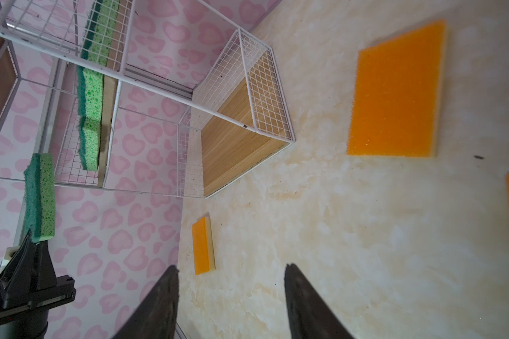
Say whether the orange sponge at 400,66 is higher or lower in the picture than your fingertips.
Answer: higher
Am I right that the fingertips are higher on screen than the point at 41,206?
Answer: no
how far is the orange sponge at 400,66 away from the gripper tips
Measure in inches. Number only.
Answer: 9.4
